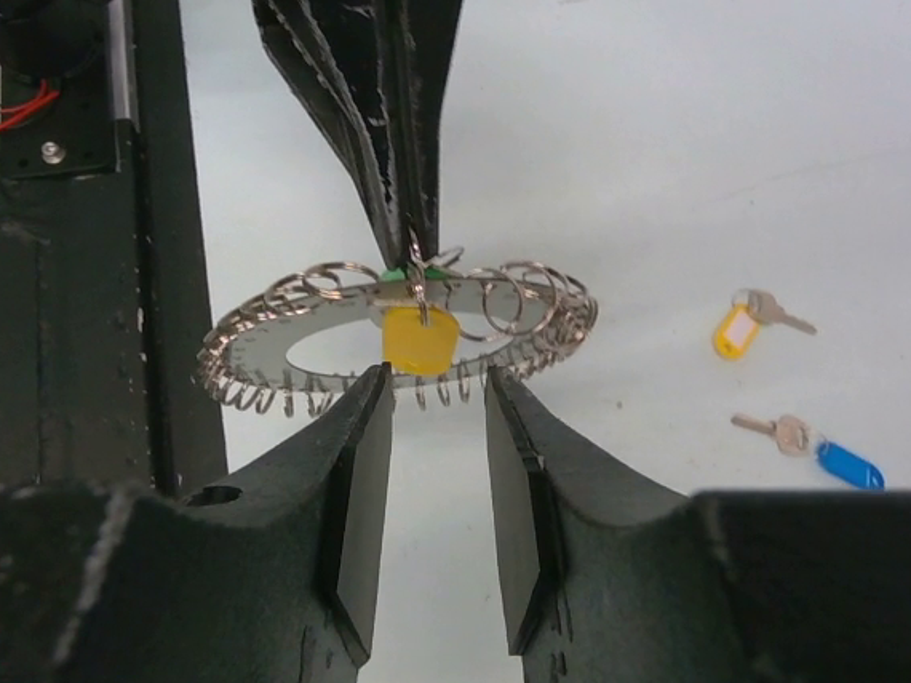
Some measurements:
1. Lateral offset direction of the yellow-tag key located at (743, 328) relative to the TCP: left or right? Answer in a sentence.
Horizontally, the yellow-tag key located at (743, 328) is offset from the gripper to the right.
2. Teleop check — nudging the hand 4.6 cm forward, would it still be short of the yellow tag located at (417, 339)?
No
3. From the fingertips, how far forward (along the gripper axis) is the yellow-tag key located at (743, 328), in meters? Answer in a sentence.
To be level with the yellow-tag key located at (743, 328), the gripper must still advance 0.179 m.
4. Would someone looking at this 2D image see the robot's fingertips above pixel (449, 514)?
Yes.
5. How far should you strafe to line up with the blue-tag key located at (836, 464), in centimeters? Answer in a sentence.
The lateral shift required before the jaws line up with the blue-tag key located at (836, 464) is 25.7 cm right.
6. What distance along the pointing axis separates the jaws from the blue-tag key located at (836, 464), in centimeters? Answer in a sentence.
Along the gripper's pointing direction, the blue-tag key located at (836, 464) lies ahead of the fingertips by 9.3 cm.
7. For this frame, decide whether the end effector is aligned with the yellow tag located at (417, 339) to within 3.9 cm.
Yes
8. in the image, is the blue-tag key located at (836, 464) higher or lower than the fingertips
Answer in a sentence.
The blue-tag key located at (836, 464) is lower in the image.
